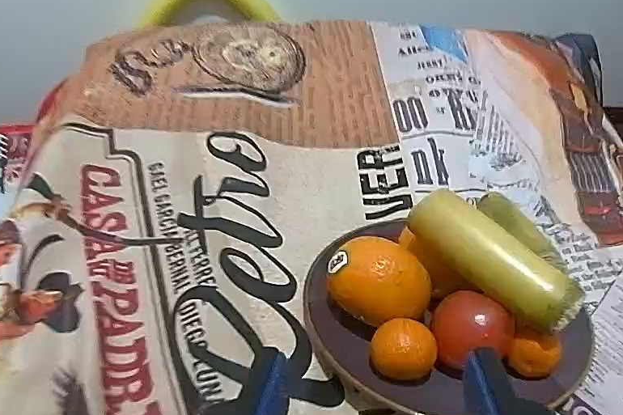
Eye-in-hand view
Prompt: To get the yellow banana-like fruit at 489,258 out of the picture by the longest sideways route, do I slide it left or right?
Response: Left

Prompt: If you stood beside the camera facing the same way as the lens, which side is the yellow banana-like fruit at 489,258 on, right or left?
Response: Right

